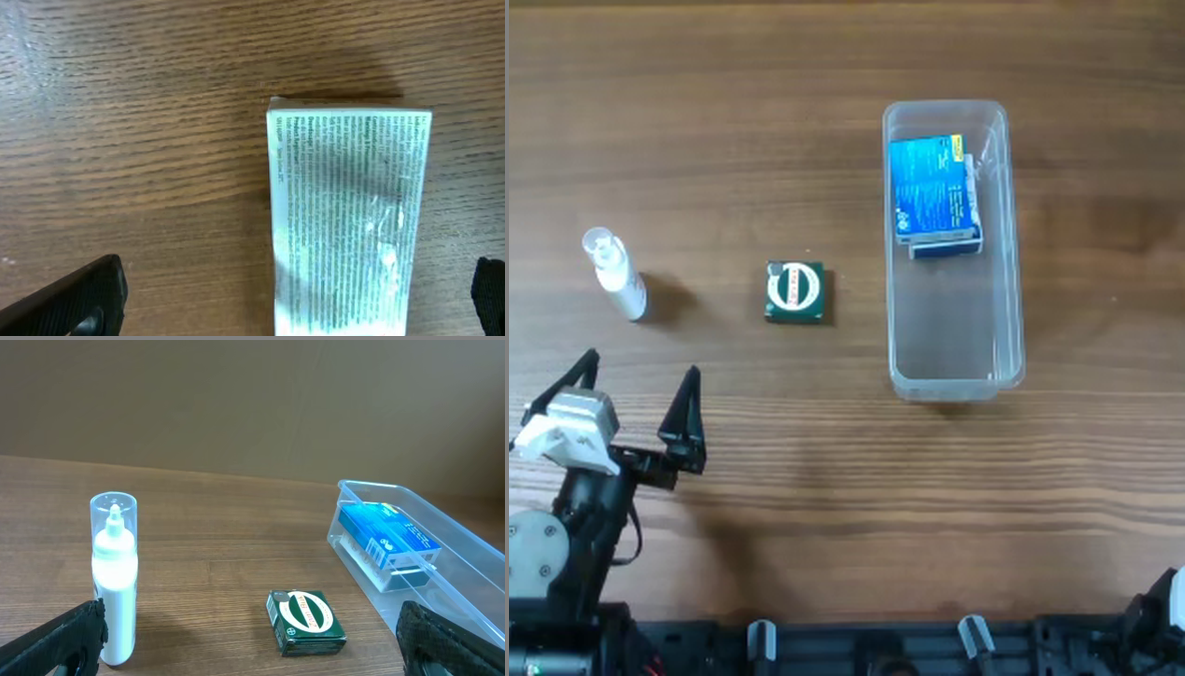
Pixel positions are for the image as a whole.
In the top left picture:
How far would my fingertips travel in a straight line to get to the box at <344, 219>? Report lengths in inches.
1.1

